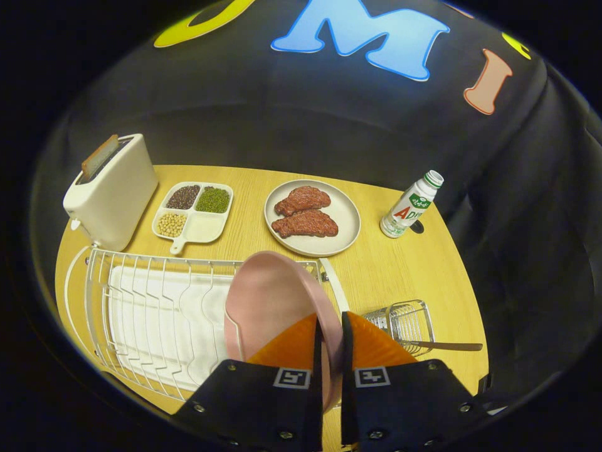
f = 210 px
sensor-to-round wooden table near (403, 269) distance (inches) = 15.1
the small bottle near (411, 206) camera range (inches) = 14.0
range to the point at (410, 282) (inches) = 14.3
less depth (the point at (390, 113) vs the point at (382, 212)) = point at (390, 113)
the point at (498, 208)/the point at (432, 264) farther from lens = point at (498, 208)
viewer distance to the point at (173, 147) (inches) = 17.4
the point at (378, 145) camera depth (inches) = 18.2
